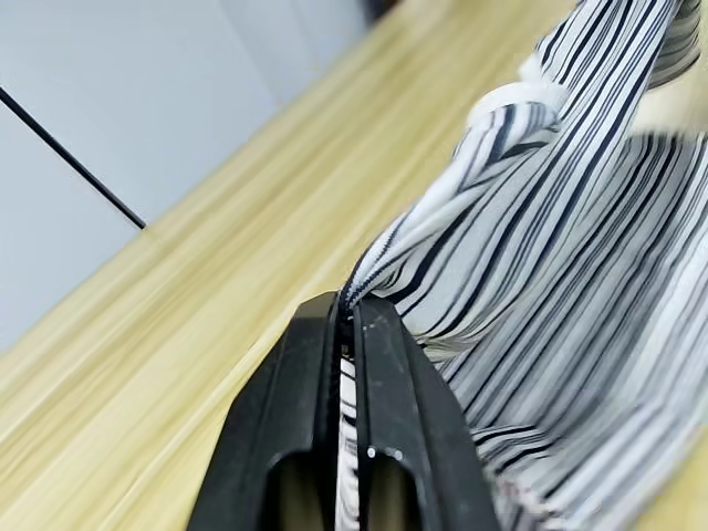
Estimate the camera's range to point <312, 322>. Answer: 7.5 cm
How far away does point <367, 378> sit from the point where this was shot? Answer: 6.2 cm
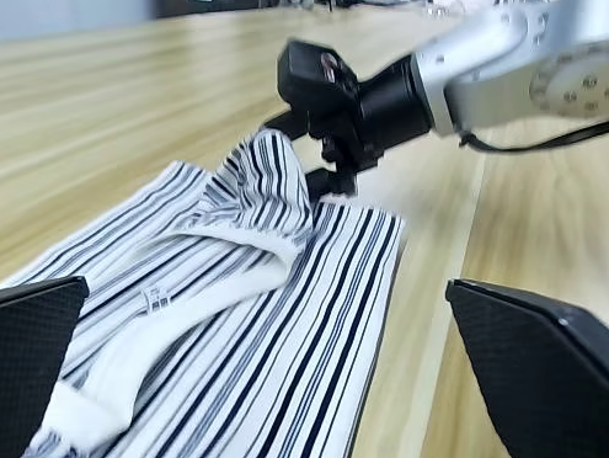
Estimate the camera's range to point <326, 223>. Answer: 29.2 cm
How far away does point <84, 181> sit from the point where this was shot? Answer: 31.8 cm
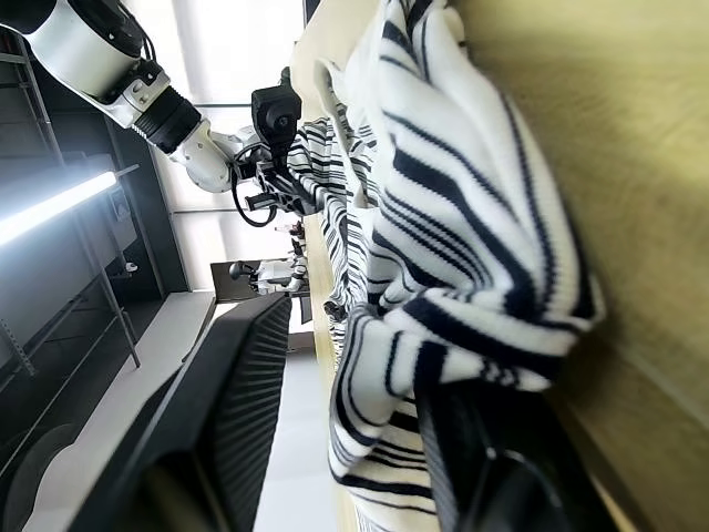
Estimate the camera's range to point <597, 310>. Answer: 5.5 cm
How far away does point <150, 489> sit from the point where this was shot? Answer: 5.2 cm
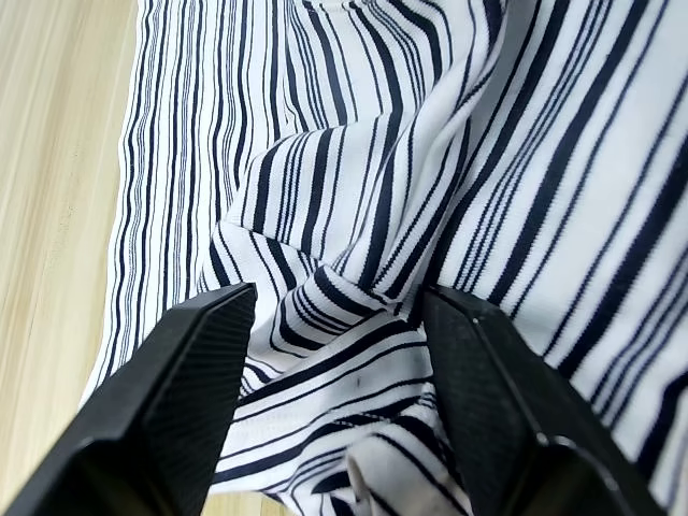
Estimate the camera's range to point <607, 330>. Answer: 7.2 cm
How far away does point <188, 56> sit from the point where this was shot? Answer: 20.0 cm
